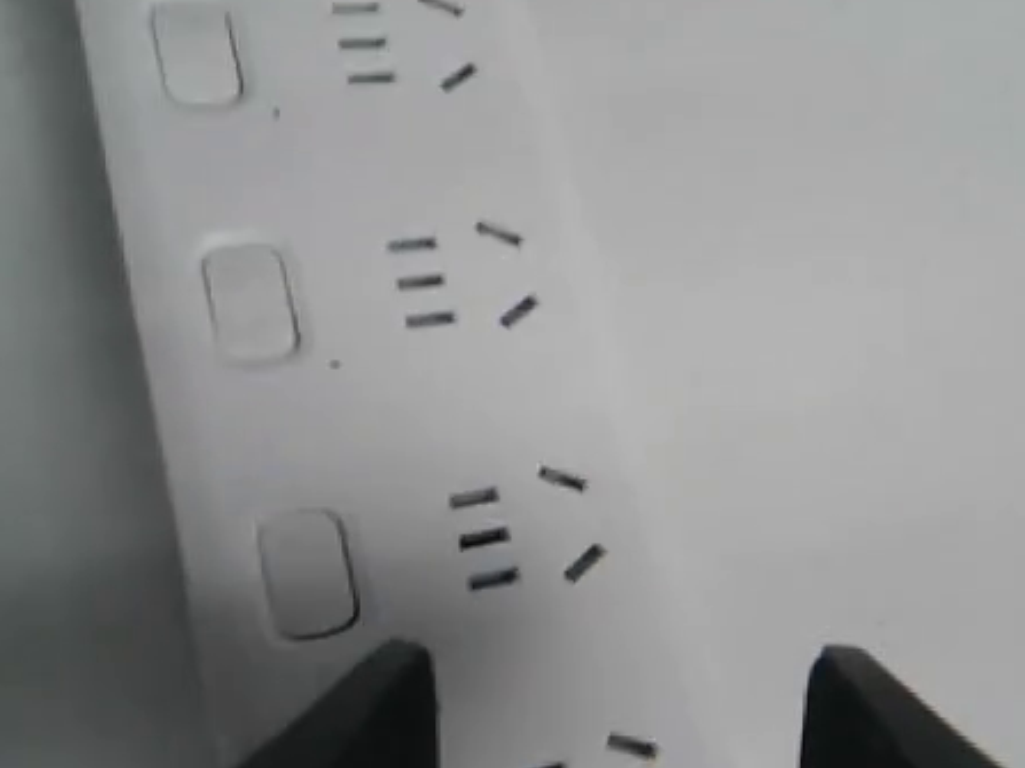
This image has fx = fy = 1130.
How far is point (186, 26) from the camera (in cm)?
17.9
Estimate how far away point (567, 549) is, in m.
0.174
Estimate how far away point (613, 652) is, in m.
0.172
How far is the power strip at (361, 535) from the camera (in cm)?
16.9
